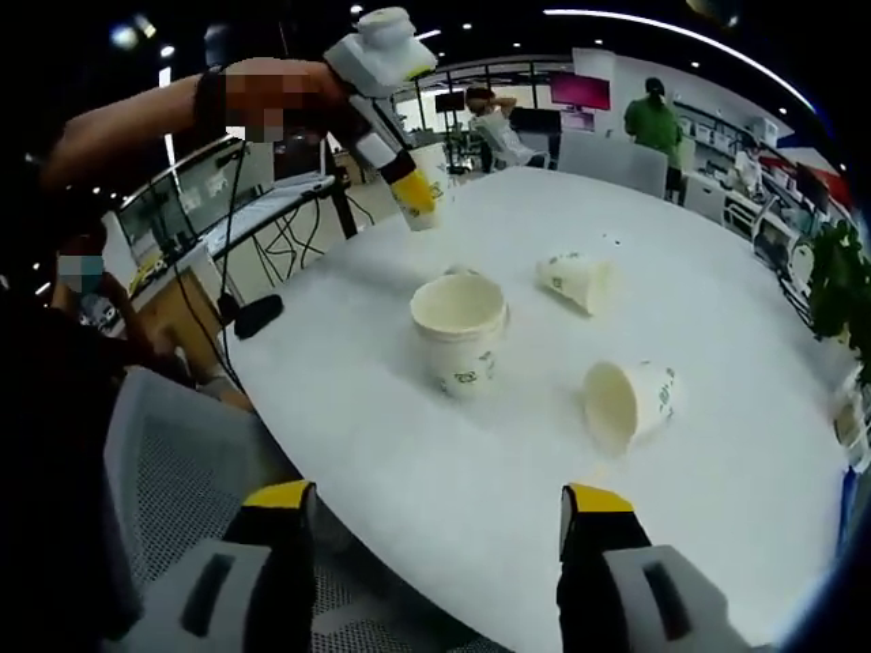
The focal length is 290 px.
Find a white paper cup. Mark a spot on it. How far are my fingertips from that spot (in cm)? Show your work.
Where the fingertips would meet: at (461, 463), depth ≈ 12.8 cm
White paper cup: at (460, 309), depth ≈ 22.1 cm
Ahead = object depth - fingertip depth = 22.1 - 12.8 = 9.3 cm
Right of the fingertips ≈ 0.7 cm
Down from the fingertips ≈ -8.5 cm
Distance = √(ahead² + right² + down²) = √(9.3² + 0.7² + (-8.5)²) = 12.6 cm
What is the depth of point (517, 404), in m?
0.252
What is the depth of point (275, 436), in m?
0.260
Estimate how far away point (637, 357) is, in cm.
26.4
